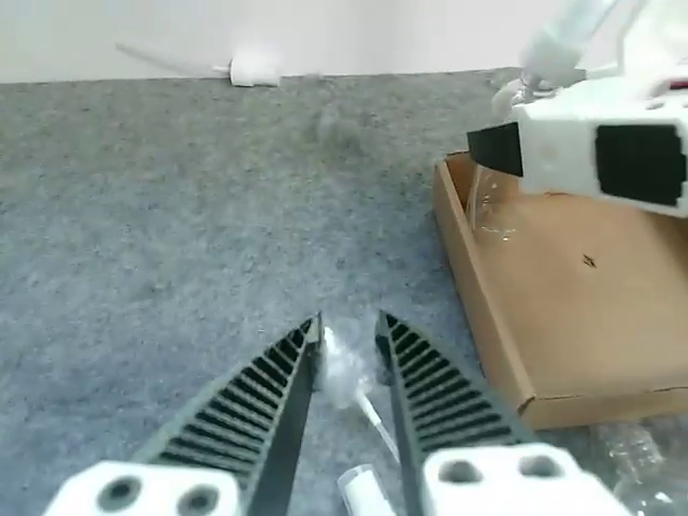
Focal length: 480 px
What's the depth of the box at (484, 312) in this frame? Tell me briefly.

About 9.3 inches from the camera.

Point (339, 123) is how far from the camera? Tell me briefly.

Around 15.0 inches.

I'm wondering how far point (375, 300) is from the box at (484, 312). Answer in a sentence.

I'd say 2.6 inches.

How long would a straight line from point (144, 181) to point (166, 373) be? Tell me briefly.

Somewhere around 6.0 inches.

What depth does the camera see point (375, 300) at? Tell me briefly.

11.0 inches.

